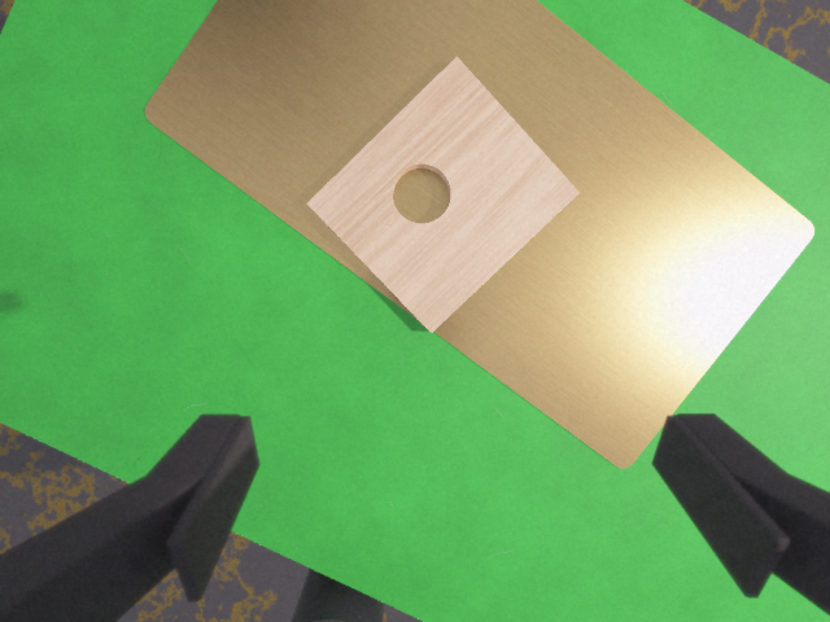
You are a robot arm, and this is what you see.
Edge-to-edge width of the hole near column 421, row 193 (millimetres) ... 48
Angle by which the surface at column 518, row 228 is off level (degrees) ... 0
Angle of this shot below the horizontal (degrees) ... 86
